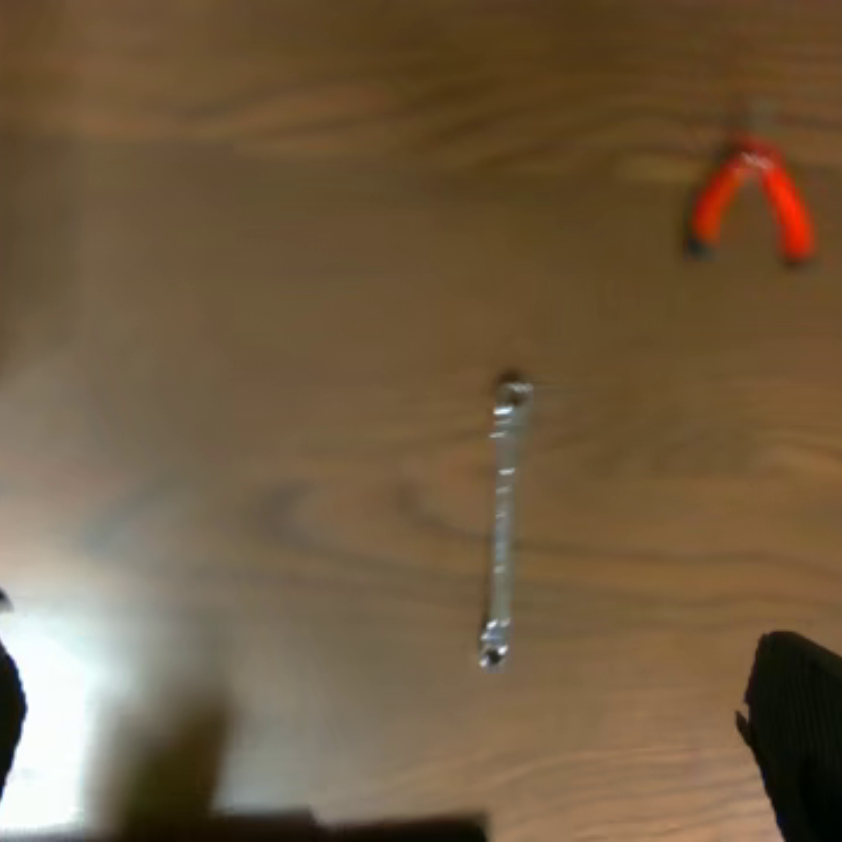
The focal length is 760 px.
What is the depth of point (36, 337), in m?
0.40
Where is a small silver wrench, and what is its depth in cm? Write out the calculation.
Position in the image: (511, 408)
Endpoints: (488, 670), (515, 379)
Span in pixels = √((515 - 488)² + (670 - 379)²) = 292 px
Physical span ≈ 17.0 cm
Distance = focal length · physical span / span in pixels = 760 · 17.0 / 292 = 44.2 cm
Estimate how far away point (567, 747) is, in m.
0.46
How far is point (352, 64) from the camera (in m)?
0.42
